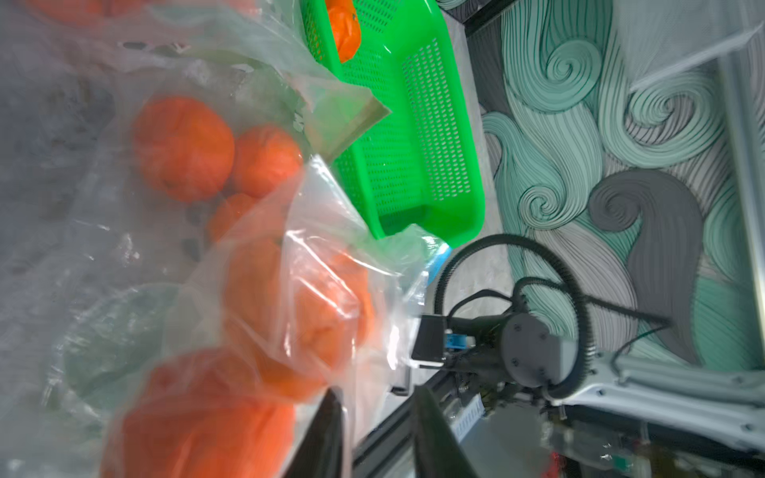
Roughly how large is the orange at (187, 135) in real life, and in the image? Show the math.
Physical span ≈ 7.4 cm
Opposite edges: (160, 190), (204, 104)
Apparent span = √((204 − 160)² + (190 − 104)²) = 97 px
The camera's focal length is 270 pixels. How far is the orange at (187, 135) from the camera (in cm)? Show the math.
Depth = focal length × physical span / apparent span = 270 × 7.4 / 97 = 20.6 cm
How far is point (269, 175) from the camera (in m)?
0.250
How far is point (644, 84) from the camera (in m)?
0.489
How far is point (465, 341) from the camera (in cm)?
28.7
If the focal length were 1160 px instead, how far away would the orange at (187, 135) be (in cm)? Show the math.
Depth = focal length × physical span / apparent span = 1160 × 7.4 / 97 = 88.5 cm
